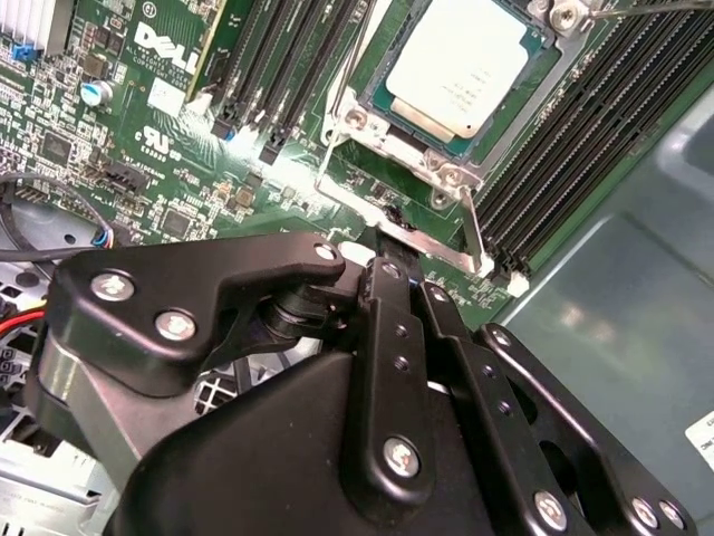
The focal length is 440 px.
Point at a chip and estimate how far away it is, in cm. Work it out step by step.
Pixel: (56, 150)
Edge pixels: (42, 142), (69, 156)
Apparent size = sqrt((69 - 42)^2 + (156 - 142)^2) = 30 px
Physical size ≈ 1.2 cm
Depth = focal length * physical size / apparent size = 440 * 1.2 / 30 = 17.6 cm
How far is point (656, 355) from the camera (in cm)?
14.4
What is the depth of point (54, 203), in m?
0.206
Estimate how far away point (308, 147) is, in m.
0.189
